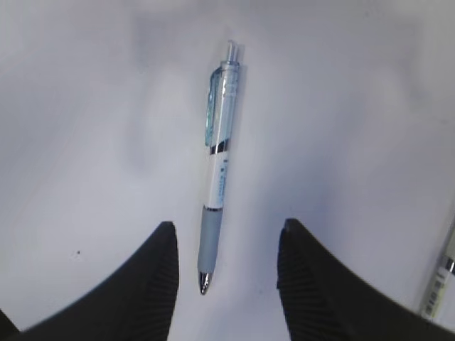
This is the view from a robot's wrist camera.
Input: Along the gripper's pointing direction, how far is the fingertip plane from the pen at (225, 77), in cm? Answer in JSON.
Output: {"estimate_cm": 9.6}
Input: Is the closest approach of the TCP's axis to the pen at (225, 77) within 2 centimeters? Answer in JSON.
Output: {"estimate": false}
